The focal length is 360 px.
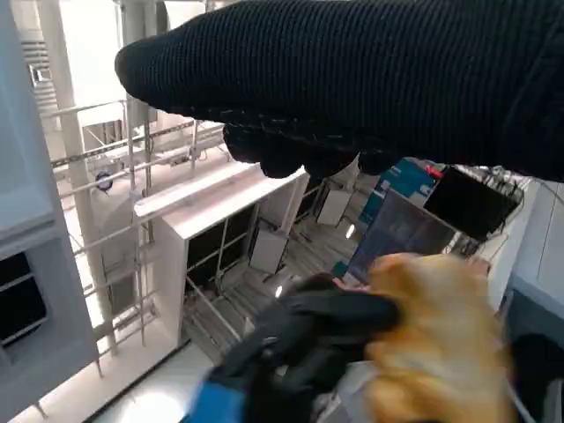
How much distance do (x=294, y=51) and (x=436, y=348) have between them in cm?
13.1

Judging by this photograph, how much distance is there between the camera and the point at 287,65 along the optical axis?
6.9 cm

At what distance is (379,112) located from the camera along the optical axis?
66 mm

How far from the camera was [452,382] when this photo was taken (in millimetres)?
138

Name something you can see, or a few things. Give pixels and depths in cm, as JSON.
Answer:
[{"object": "bread", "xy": [436, 344], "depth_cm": 14.5}, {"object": "glove", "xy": [353, 78], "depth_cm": 6.6}]

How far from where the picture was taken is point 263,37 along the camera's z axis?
69 millimetres

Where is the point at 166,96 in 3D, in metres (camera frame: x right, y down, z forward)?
(-0.027, -0.026, 0.082)

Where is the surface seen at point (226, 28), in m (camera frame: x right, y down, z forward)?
(-0.011, -0.037, 0.072)

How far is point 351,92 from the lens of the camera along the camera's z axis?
0.067m

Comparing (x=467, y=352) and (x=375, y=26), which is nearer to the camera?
(x=375, y=26)

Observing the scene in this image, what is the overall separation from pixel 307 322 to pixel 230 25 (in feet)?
0.414

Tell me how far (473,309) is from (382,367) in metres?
0.046

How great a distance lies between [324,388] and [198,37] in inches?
5.91

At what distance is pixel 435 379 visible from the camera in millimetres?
140

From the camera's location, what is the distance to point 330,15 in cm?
6.6

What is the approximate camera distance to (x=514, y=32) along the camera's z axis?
0.054 meters

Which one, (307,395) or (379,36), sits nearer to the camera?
(379,36)

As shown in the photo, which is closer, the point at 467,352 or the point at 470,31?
the point at 470,31
